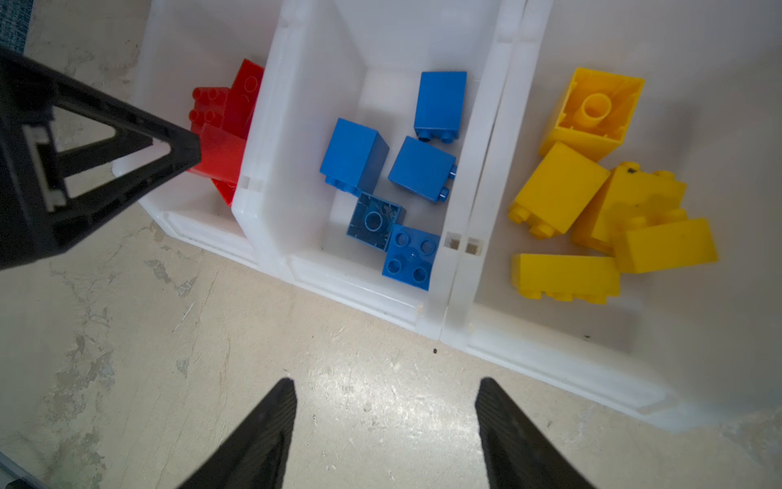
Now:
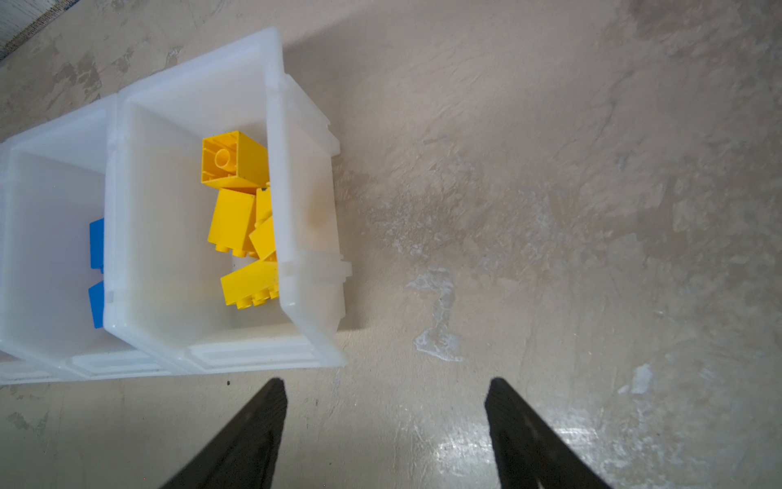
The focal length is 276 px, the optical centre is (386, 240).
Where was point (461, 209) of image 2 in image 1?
out of view
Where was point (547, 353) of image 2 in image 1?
out of view
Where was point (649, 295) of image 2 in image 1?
out of view
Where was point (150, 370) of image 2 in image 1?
[384, 312]
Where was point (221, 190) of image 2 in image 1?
[559, 145]
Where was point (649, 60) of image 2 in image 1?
out of view
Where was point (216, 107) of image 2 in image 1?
[639, 34]
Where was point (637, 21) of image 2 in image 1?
out of view
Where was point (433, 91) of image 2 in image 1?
out of view
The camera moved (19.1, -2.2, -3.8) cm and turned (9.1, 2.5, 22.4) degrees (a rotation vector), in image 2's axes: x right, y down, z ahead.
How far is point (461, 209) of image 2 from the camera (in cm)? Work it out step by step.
In image 1: out of view, so can't triangulate
Depth by eye ≈ 19.0 cm
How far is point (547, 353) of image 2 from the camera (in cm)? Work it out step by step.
In image 1: out of view, so can't triangulate
Depth by eye ≈ 16.8 cm
